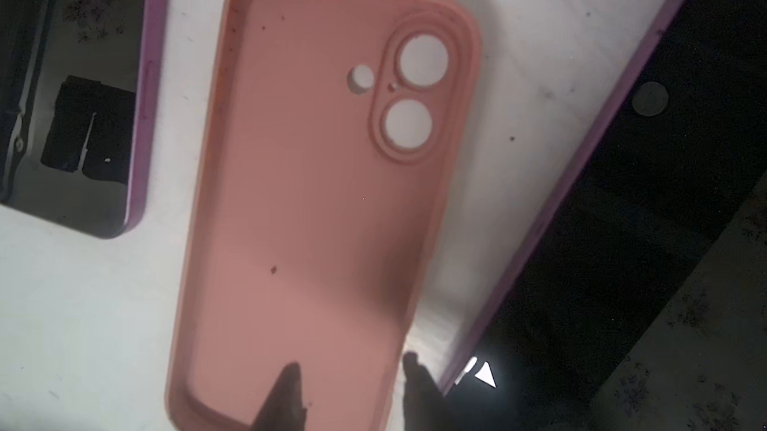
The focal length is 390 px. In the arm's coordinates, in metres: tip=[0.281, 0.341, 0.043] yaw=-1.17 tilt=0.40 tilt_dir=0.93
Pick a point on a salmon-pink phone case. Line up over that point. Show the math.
Salmon-pink phone case: at (319, 205)
Spot straight below the gripper: (365, 312)
Offset right in the image ≈ -0.014 m
Offset up in the image ≈ 0.033 m
Image right, in the arm's axes = (cos(yaw), sin(yaw)) = (cos(-1.17), sin(-1.17)) = (0.390, -0.921)
Image up, in the arm's axes = (-sin(yaw), cos(yaw)) = (0.921, 0.390)
Move = offset right × image right + offset up × image up = -0.014 × (0.390, -0.921) + 0.033 × (0.921, 0.390) = (0.025, 0.026) m
Goal = tip + move = (0.281, 0.341) + (0.025, 0.026) = (0.306, 0.367) m
Distance to move = √(0.025² + 0.026²) = 0.036 m
Lined up already (within 0.02 m)? 0.036 ≥ 0.02, so no
